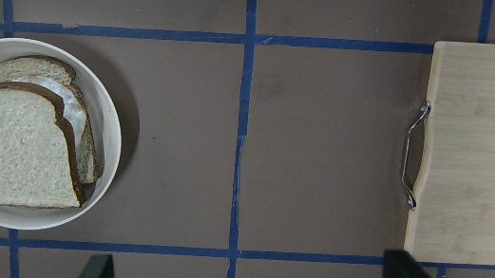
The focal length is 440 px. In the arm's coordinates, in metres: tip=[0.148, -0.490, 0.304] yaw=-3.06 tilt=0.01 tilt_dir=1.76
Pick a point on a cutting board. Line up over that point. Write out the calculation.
Cutting board: at (461, 222)
Where the gripper would land: (224, 122)
Offset right in the image: about 0.250 m
Offset up in the image: about -0.114 m
Image right, in the arm's axes = (cos(yaw), sin(yaw)) = (cos(-3.06), sin(-3.06)) = (-0.997, -0.082)
Image up, in the arm's axes = (-sin(yaw), cos(yaw)) = (0.082, -0.997)
Move = offset right * image right + offset up * image up = 0.250 * (-0.997, -0.082) + (-0.114) * (0.082, -0.997) = (-0.259, 0.093) m
Goal = tip + move = (0.148, -0.490) + (-0.259, 0.093) = (-0.111, -0.397) m
Length of the move = sqrt((-0.259)^2 + 0.093^2) = 0.275 m
Lined up before the move (within 0.02 m)? 0.275 >= 0.02, so no
